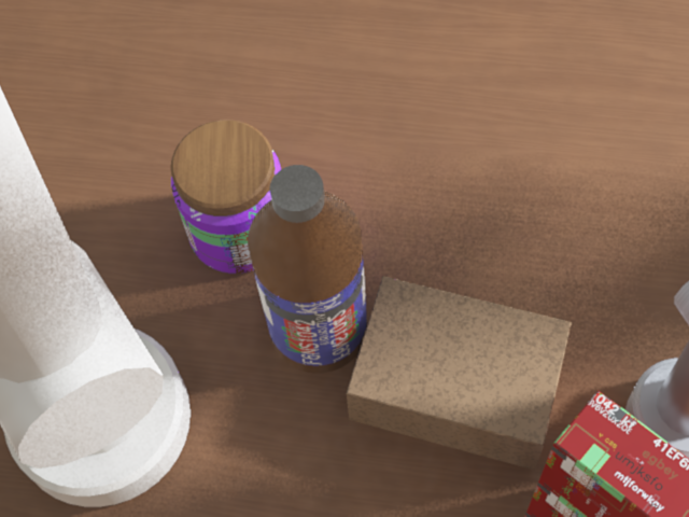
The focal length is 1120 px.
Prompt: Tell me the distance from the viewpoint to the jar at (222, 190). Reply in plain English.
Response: Measured from the camera, the jar at (222, 190) is 73.8 cm away.

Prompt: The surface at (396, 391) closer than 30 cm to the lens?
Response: no

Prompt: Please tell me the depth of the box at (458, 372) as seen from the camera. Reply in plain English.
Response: The distance between the lens and the box at (458, 372) is 72.2 cm.

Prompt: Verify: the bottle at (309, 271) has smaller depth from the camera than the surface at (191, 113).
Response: yes

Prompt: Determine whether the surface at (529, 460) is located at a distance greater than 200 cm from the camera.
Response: no

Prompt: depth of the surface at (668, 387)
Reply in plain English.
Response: In this image, the depth of the surface at (668, 387) is roughly 69.3 cm.

